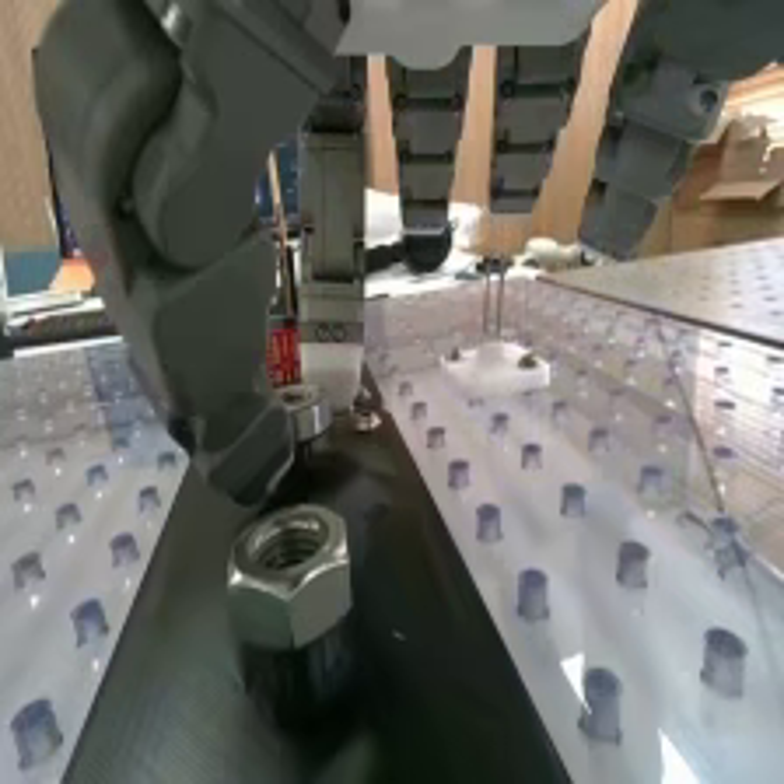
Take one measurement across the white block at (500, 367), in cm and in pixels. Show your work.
Real size ≈ 4.3 cm
Endpoints: (446, 367), (547, 367)
Size in pixels = 547 − 446 = 101 px
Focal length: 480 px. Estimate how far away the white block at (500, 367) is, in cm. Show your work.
Distance = focal length × real size ÷ size in pixels = 480 × 4.3 ÷ 101 = 20.4 cm
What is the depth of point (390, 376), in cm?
23.5
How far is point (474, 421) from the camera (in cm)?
17.9
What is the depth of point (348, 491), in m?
0.13
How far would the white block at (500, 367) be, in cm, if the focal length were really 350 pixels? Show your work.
Distance = focal length × real size ÷ size in pixels = 350 × 4.3 ÷ 101 = 14.9 cm
